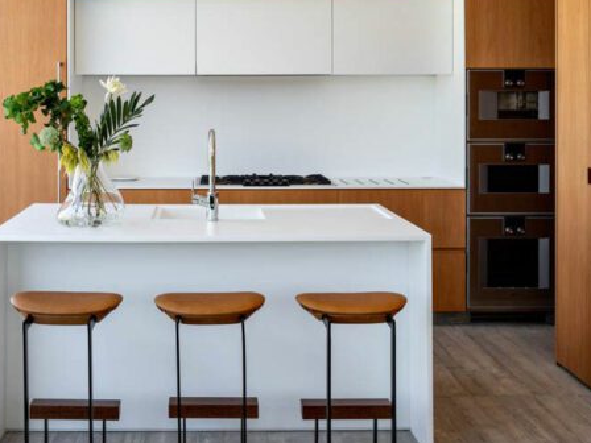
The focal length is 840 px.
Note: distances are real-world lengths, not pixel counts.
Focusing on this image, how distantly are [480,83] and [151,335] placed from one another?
3.08m

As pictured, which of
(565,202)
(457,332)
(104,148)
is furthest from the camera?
(457,332)

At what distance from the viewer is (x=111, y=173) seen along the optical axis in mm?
5824

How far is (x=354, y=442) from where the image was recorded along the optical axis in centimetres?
338

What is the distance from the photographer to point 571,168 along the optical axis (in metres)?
4.36

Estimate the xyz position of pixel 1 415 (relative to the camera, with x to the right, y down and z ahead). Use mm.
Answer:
(-1185, 786, 3292)

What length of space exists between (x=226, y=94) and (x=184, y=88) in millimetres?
298

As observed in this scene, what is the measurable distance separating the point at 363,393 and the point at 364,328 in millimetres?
266

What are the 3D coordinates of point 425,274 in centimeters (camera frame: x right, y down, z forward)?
(48, 20, 322)

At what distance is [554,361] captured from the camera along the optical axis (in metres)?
4.66

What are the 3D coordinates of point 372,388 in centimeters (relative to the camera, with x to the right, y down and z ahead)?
(31, 68, 348)

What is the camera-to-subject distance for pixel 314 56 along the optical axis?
5553mm

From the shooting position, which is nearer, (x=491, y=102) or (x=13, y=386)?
(x=13, y=386)

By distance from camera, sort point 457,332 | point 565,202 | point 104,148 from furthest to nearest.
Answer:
point 457,332, point 565,202, point 104,148

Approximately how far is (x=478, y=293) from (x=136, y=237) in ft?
10.3

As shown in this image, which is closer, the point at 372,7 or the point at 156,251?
the point at 156,251

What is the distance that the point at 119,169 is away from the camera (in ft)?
19.3

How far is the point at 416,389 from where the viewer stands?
3398mm

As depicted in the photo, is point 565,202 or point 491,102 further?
point 491,102

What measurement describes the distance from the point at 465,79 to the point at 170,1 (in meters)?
1.95

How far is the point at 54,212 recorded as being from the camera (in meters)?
3.66

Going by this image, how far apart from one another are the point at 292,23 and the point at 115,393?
9.87 ft

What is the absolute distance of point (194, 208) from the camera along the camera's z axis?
3.80 m
